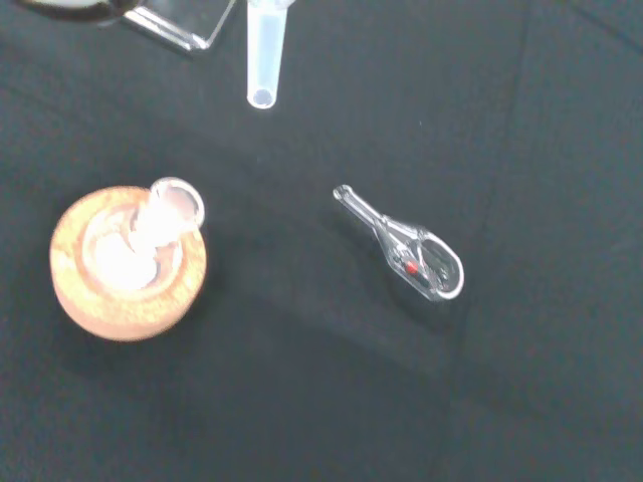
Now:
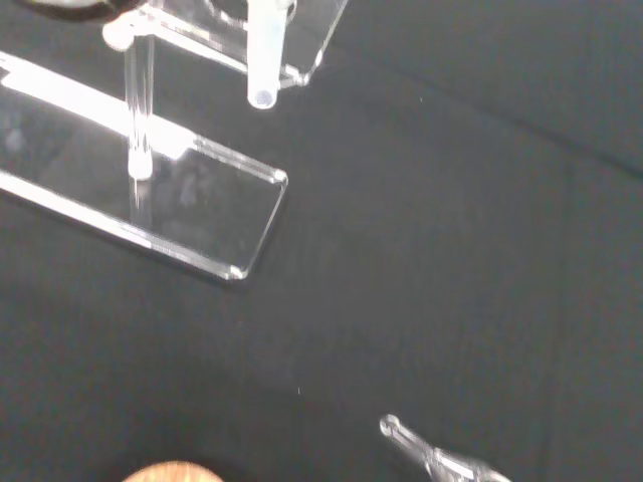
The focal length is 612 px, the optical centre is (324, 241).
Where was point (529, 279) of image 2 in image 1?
[479, 88]
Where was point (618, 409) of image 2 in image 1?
[548, 204]
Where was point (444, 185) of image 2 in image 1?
out of view
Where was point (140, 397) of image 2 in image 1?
[103, 141]
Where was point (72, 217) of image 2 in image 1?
out of view
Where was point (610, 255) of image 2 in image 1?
[554, 77]
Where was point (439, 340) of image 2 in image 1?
[392, 130]
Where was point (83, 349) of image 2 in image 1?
[46, 93]
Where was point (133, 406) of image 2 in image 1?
[96, 148]
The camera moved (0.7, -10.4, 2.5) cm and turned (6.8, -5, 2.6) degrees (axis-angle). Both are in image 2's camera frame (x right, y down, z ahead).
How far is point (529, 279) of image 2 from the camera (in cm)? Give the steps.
In image 1: (479, 88)
Lens distortion: small
Without the rotation = (479, 88) rotated by (-6.8, 5, -2.6) degrees = (527, 152)
Disparity in y = 152 - 279 = -127 px
Pixels from centre = 152 - 241 = -89 px
Depth = (focal length · move down - pixels from centre · move ahead) / disparity = (612 · (-10.4) - (-89) · 2.5) / (-127) = (-6364.8 - (-222.5)) / (-127) = -6142.3 / (-127) = 48.4 cm
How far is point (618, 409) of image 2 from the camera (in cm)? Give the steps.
In image 1: (548, 204)
Lens distortion: small
Without the rotation = (548, 204) rotated by (-6.8, 5, -2.6) degrees = (610, 265)
Disparity in y = 265 - 409 = -144 px
Pixels from centre = 265 - 241 = 24 px
Depth = (focal length · move down - pixels from centre · move ahead) / disparity = (612 · (-10.4) - 24 · 2.5) / (-144) = (-6364.8 - 60) / (-144) = -6424.8 / (-144) = 44.6 cm
